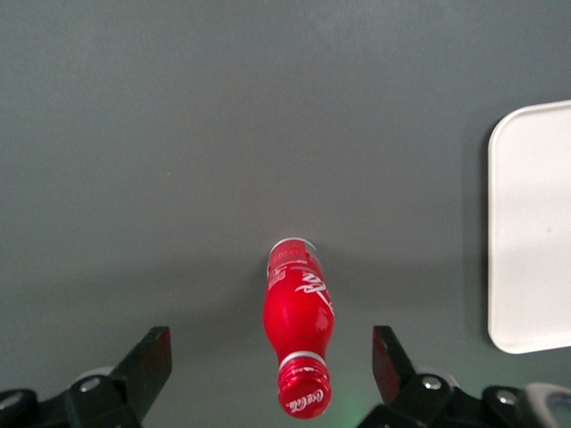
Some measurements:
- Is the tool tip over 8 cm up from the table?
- Yes
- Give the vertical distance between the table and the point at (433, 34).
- It's 0.0 cm up.
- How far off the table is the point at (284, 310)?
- Its height is 12.1 cm.
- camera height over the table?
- The camera is at 32.7 cm.
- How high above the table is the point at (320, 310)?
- Its height is 12.2 cm.
